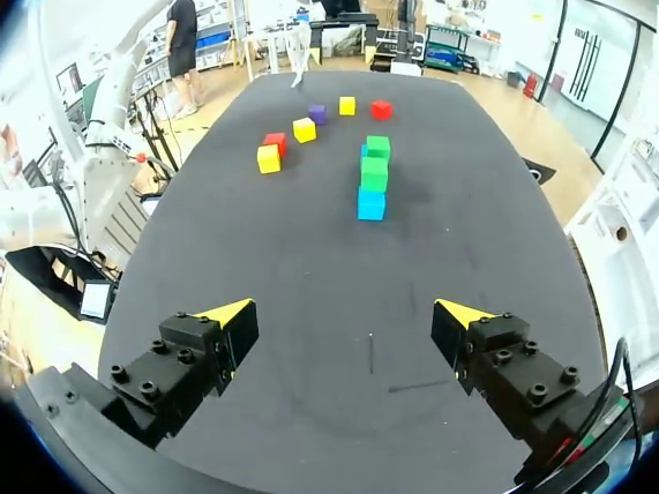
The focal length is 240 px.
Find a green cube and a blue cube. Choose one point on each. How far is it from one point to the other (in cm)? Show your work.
Green cube: at (373, 165), depth ≈ 27.6 cm
Blue cube: at (371, 202), depth ≈ 28.3 cm
Offset across the image ≈ 4.2 cm
Depth offset = 28.3 − 27.6 = 0.7 cm
Distance = √(offset across the image² + depth offset²) = √(4.2² + 0.7²) = 4.3 cm
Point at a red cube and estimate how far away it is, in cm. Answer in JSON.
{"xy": [381, 107], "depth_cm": 44.6}
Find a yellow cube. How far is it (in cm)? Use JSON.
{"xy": [268, 154], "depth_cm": 33.5}
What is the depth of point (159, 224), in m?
0.282
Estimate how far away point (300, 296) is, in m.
0.237
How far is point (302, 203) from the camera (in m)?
0.316
